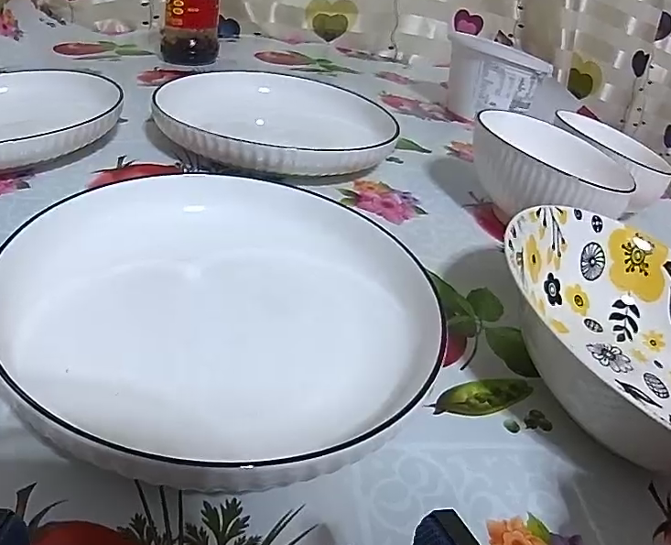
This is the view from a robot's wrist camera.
With the large white plate @ x=210, y=328 as zero, what's the depth of the jar @ x=192, y=3, in cm? Digits only.
32.4

distance from camera to point x=368, y=15, in cm? Digits only.
75.6

What distance is point x=543, y=302 from the camera at, in cm? Digits only.
28.2

Is point x=242, y=437 farther from the camera than point x=530, y=203?
No.

Using depth, how far is the large white plate @ x=210, y=328 from the jar @ x=192, y=3, in cm? Digits only.
46.2

Quick one: depth of point x=5, y=166, in cm? Digits only.
29.6

